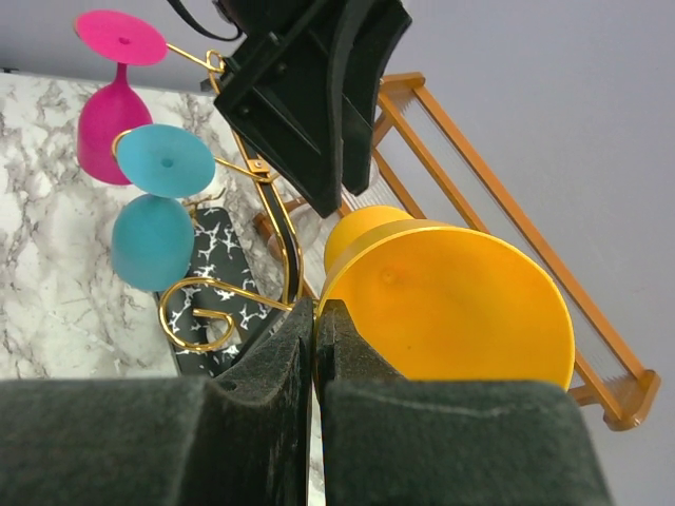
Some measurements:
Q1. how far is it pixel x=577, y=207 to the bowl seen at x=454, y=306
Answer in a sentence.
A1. The vector from pixel x=577, y=207 to the bowl seen at x=454, y=306 has a length of 20.0 inches.

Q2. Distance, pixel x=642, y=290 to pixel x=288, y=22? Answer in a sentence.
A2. Measured in 3D, the distance from pixel x=642, y=290 to pixel x=288, y=22 is 21.4 inches.

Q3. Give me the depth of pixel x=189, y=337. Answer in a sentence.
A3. In this image, the depth of pixel x=189, y=337 is roughly 21.7 inches.

